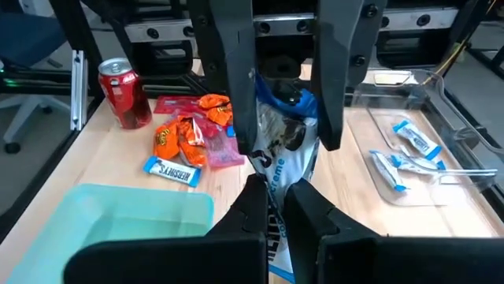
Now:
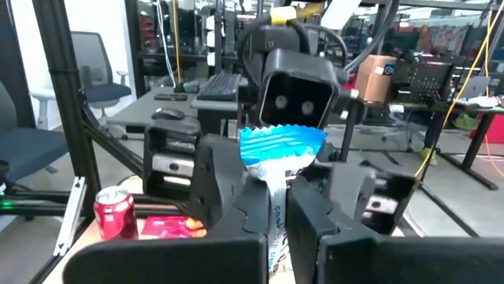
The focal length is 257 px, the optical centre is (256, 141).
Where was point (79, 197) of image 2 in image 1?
[82, 74]
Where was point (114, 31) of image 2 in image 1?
out of view
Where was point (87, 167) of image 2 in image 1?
[82, 37]
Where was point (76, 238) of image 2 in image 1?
[89, 116]
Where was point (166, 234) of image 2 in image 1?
[179, 112]
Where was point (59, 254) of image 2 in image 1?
[76, 129]
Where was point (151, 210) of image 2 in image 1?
[162, 89]
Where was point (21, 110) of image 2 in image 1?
out of view
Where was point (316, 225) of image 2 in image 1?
on the gripper
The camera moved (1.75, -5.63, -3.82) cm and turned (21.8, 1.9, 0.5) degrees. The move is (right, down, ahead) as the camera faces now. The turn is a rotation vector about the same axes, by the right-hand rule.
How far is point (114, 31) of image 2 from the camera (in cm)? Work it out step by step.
Match in image 1: out of view, so can't triangulate
Depth by eye ≈ 291.4 cm
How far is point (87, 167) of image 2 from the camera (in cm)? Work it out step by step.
Match in image 1: (82, 37)
Lens distortion: small
Without the rotation = (82, 37) rotated by (-21.8, -1.9, -0.5) degrees = (82, 140)
Disparity in y = 140 − 167 = -27 px
Pixels from centre = 140 − 141 = -1 px
Depth = (focal length × move down − pixels from centre × move ahead) / disparity = (257 × (-5.63) − (-1) × (-3.82)) / (-27) = (-1446.91 − 3.82) / (-27) = -1450.73 / (-27) = 53.7 cm
